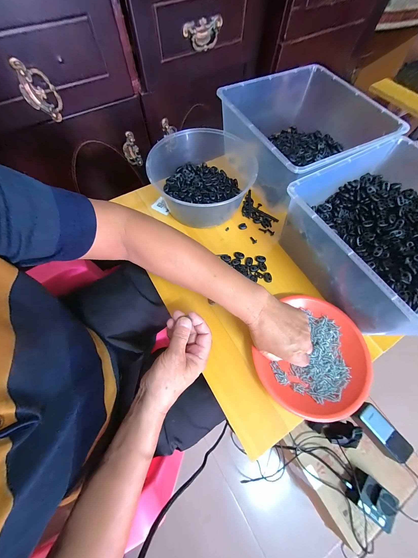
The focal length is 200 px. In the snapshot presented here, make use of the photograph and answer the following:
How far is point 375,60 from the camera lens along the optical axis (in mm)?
1141

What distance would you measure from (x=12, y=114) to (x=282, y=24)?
59.8 centimetres

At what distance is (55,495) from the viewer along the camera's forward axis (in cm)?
22.9

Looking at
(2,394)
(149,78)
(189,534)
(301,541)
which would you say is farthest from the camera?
(189,534)

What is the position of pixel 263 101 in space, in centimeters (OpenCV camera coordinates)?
(14.1, -45.4, 52.3)

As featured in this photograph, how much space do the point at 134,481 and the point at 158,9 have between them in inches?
28.25

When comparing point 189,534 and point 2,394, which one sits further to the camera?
point 189,534

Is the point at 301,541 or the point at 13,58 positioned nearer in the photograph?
the point at 13,58

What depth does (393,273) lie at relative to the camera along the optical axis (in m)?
0.37

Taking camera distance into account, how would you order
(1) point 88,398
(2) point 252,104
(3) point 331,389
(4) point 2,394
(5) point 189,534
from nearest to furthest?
(4) point 2,394 < (1) point 88,398 < (3) point 331,389 < (2) point 252,104 < (5) point 189,534

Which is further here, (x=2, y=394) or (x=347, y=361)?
(x=347, y=361)

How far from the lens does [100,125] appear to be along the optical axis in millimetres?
472

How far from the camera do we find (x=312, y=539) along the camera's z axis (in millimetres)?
639

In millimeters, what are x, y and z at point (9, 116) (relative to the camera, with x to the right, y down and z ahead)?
(-361, -294, 370)

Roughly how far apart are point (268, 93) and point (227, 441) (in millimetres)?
1055

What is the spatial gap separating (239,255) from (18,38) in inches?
19.38

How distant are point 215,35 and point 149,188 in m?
0.33

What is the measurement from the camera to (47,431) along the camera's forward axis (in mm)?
223

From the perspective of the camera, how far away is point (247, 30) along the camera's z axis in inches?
17.83

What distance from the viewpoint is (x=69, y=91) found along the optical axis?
0.38m

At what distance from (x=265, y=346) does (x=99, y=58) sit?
1.910ft

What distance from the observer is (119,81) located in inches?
16.50

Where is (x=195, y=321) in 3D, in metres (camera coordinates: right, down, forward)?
(-0.021, 0.066, 0.317)
